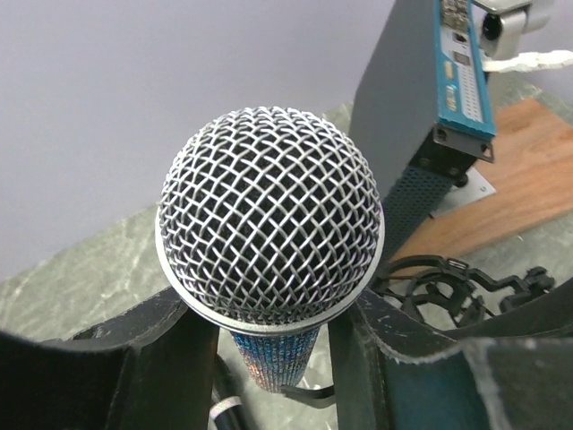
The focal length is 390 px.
**Question:** 100 millimeters — is the point at [397, 219] closer than that to the camera?
A: Yes
B: No
**Answer:** B: No

**Question:** Which is further into the scene, the point at [224, 184] or the point at [147, 87]?
A: the point at [224, 184]
B: the point at [147, 87]
**Answer:** B: the point at [147, 87]

**Question:** What's the spatial distance between the point at [253, 198] and the point at [224, 184], in millimeters?
**Answer:** 7 millimeters.

**Question:** Distance of the point at [529, 244] from the lens?
A: 495 millimeters
B: 255 millimeters
**Answer:** A: 495 millimeters

**Question:** How far does the point at [253, 198] lie from the point of view of this shot?
A: 81 millimeters
B: 132 millimeters
C: 49 millimeters
D: 215 millimeters
**Answer:** A: 81 millimeters

**Question:** For this image, determine the depth of the point at [282, 243].
A: 80 millimeters
B: 23 millimeters
C: 43 millimeters
D: 12 millimeters
**Answer:** A: 80 millimeters

